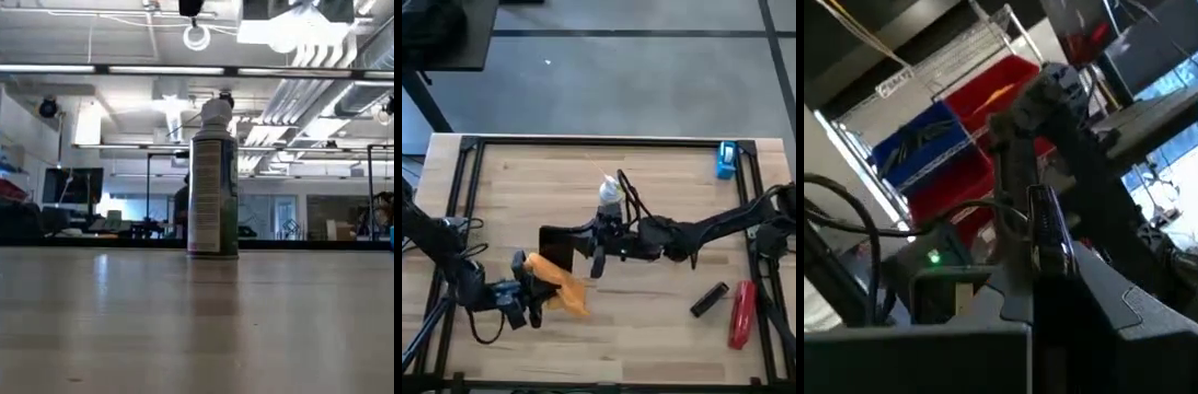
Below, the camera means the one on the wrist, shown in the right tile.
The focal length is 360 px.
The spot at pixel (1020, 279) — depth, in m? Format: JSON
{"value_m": 0.08}

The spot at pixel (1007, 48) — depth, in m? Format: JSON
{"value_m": 3.03}

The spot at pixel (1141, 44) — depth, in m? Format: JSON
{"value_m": 3.21}

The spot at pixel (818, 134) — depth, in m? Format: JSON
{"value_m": 2.66}

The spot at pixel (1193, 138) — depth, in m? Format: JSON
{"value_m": 3.19}

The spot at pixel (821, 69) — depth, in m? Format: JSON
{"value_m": 3.00}

